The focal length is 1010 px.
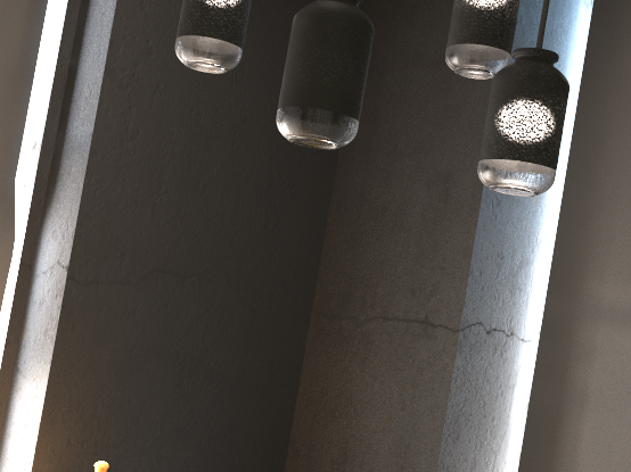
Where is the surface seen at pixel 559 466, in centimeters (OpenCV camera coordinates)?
(84, 80, 355)

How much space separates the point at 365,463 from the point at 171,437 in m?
0.69

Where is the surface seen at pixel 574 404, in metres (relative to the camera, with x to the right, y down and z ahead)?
(0.88, 0.58, 3.55)

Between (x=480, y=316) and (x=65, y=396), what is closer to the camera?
(x=65, y=396)

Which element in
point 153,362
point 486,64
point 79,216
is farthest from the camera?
point 486,64

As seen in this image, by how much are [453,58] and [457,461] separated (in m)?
28.5

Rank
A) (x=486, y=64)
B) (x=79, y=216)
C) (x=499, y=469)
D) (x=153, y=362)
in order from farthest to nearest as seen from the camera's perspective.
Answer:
(x=486, y=64) → (x=499, y=469) → (x=153, y=362) → (x=79, y=216)

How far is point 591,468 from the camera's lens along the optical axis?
3.47 metres

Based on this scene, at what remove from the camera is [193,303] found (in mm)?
3449

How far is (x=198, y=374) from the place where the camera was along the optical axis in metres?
3.49

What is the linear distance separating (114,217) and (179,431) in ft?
2.62

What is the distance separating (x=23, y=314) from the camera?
3.22m

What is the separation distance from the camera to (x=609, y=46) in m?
3.68

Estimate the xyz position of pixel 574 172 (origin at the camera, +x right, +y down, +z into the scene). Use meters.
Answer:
(0.92, -0.23, 3.69)

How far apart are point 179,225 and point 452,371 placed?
103 cm

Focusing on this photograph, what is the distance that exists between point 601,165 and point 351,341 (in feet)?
3.54

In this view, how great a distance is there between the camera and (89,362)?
10.4 ft

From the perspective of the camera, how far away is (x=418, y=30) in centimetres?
373

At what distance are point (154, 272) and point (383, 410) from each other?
94cm

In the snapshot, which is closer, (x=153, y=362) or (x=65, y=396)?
(x=65, y=396)

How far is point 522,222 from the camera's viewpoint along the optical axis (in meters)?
3.61

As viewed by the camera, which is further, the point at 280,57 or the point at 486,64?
the point at 486,64

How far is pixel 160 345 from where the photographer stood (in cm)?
336
